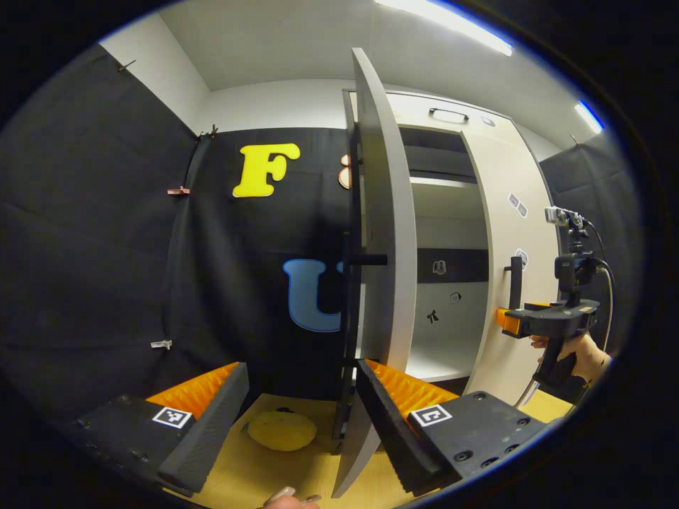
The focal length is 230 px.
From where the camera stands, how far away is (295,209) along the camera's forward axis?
935mm

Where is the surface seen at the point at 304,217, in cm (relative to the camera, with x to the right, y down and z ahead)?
(-14.5, -17.9, 93.4)

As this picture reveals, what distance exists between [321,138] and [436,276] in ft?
2.935

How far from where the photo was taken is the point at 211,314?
2.640ft

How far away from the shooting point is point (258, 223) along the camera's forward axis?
89.9 centimetres

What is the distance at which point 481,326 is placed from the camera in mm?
686

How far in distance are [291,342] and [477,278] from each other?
78.2 cm

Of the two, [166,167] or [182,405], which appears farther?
[166,167]

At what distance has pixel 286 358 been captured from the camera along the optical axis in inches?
33.03

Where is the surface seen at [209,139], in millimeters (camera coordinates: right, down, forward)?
(-657, -713, 915)

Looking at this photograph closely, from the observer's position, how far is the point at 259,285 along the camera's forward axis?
2.837 ft

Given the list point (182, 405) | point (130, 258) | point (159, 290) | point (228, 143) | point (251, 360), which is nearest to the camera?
point (182, 405)

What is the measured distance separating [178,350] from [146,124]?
112.3cm

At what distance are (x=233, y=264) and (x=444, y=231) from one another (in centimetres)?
82.8

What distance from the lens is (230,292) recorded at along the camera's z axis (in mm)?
835

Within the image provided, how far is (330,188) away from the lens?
96.9 cm

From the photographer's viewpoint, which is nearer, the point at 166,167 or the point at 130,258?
the point at 130,258

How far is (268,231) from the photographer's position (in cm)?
90.2

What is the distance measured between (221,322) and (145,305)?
0.333 m

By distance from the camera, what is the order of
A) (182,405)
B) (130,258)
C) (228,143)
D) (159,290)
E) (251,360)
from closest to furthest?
(182,405), (130,258), (159,290), (251,360), (228,143)

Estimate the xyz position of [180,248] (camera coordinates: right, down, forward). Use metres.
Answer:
(-0.673, -0.033, 0.795)

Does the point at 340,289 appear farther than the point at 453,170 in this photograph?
Yes

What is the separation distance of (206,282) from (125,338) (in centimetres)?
44.6
